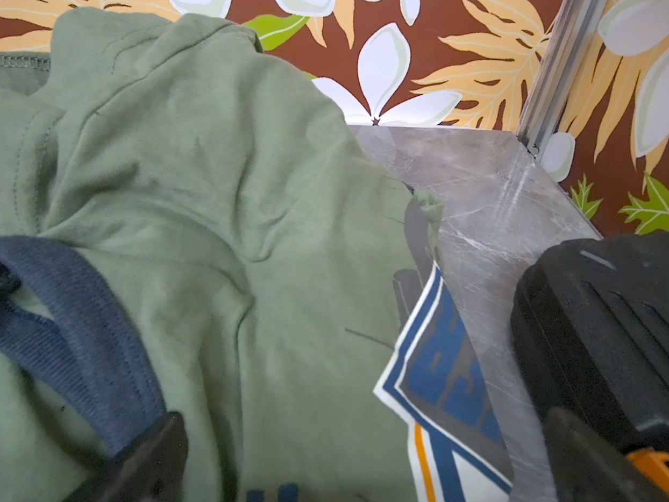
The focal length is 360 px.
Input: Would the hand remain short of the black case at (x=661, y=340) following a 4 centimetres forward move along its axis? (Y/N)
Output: Y
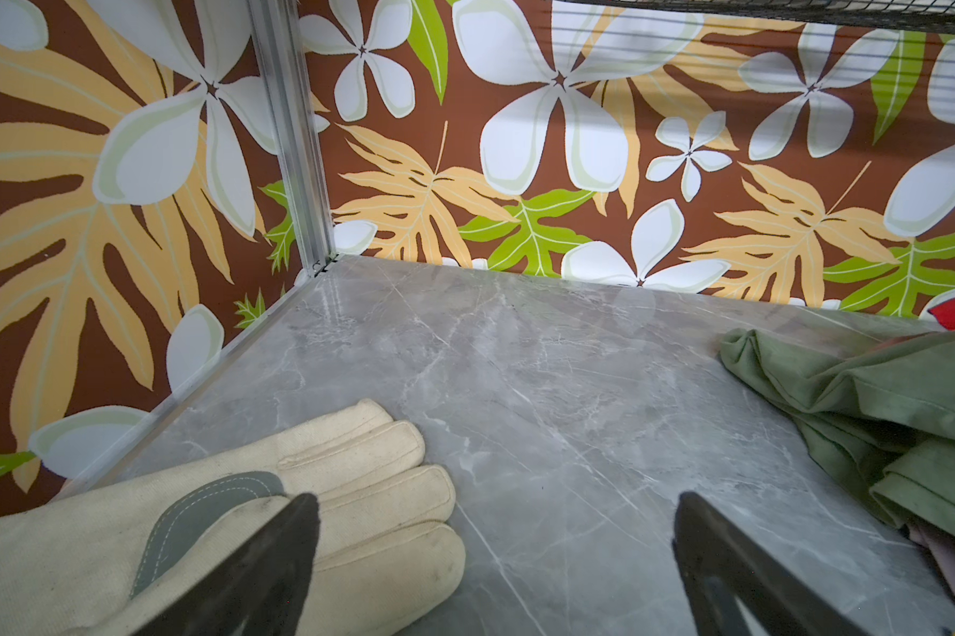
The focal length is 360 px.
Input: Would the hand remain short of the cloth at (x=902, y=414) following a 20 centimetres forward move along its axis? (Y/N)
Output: N
